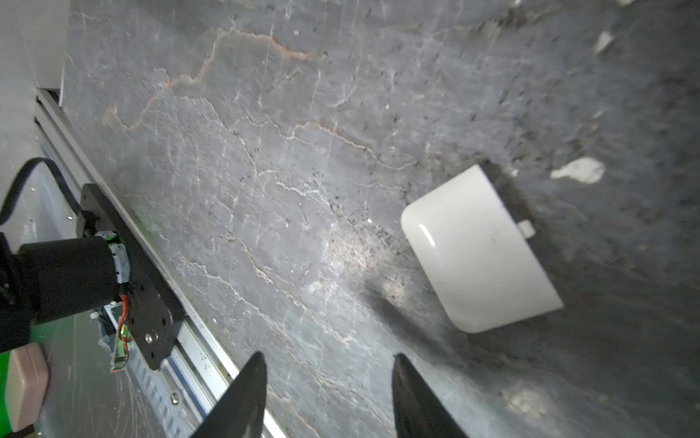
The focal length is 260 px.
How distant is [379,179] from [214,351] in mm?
175

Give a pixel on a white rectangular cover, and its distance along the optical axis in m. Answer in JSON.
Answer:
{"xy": [478, 250], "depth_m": 0.097}

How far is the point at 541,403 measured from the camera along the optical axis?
10.3cm

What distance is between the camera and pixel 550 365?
101 mm

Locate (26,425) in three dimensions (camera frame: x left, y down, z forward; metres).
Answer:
(0.643, 0.385, 0.457)

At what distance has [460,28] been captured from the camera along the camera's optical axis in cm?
10.6

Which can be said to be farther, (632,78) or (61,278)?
(61,278)

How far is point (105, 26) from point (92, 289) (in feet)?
0.781

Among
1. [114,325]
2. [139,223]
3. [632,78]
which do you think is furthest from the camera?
[114,325]

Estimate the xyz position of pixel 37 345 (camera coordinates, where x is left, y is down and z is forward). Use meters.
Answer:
(0.531, 0.201, 0.391)

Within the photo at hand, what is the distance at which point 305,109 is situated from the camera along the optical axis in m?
0.139

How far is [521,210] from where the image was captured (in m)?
0.102

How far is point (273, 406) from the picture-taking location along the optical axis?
0.542ft

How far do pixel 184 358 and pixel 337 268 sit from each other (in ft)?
0.570

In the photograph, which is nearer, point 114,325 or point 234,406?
point 234,406

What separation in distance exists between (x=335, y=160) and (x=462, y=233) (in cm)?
6.9

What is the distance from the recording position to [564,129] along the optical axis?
0.311ft

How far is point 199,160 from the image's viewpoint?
0.599ft
